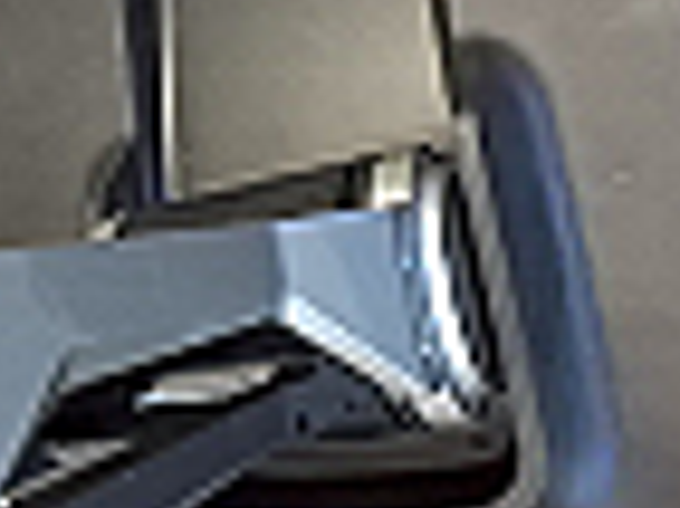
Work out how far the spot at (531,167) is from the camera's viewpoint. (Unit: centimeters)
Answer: 40.1
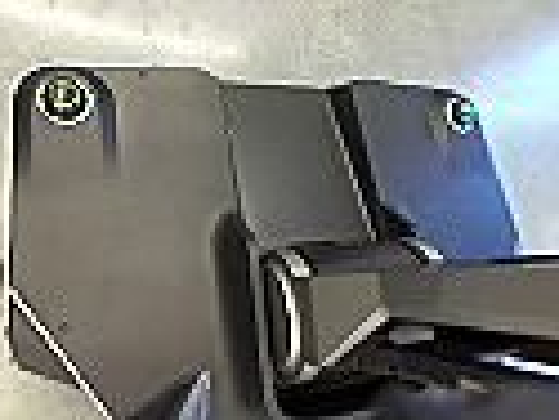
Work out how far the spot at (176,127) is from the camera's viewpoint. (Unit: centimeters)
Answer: 45.9
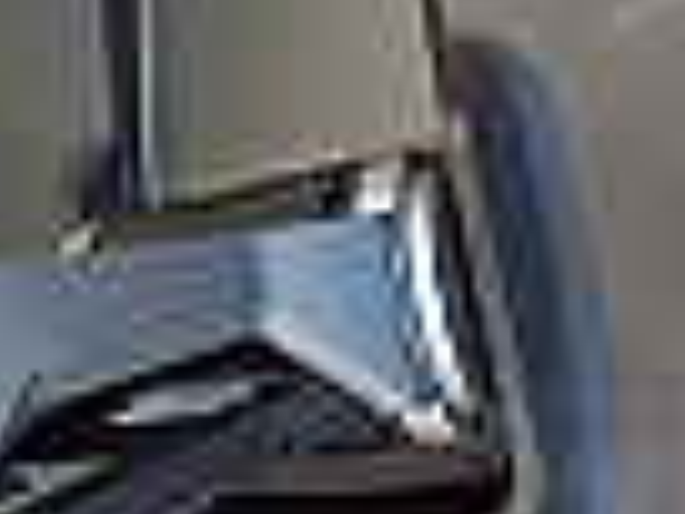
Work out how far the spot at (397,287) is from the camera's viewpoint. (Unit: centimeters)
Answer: 34.8
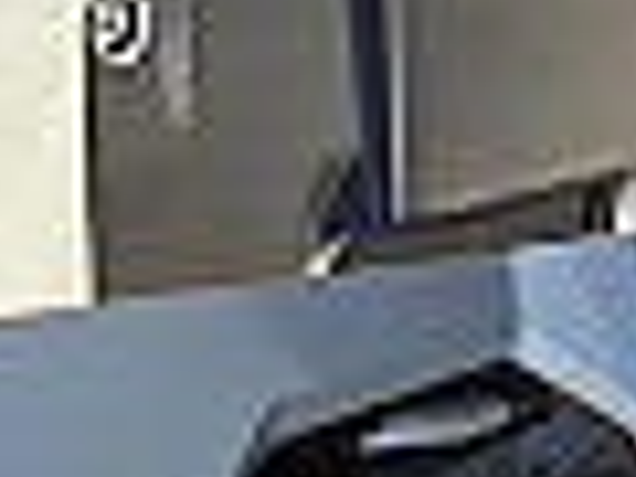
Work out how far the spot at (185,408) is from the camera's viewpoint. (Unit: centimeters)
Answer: 17.2
